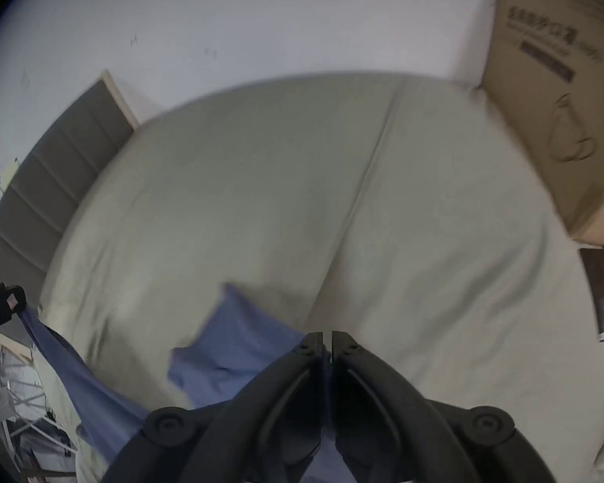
How far is it from pixel <367, 409> over to pixel <444, 63> (cm)? -> I'd say 84.5 cm.
Which has the lower depth value, pixel <271, 174> or pixel <237, 146>? -> Pixel <271, 174>.
distance camera pixel <350, 194>
(in cm) -> Somewhere near 30.3 cm.
Compute the norm of the vector from pixel <478, 319> to pixel <237, 146>. (in cm) -> roughly 50.7 cm
Could you estimate how far pixel <444, 63> is from the camera (cm)? -> Around 45.0 cm.
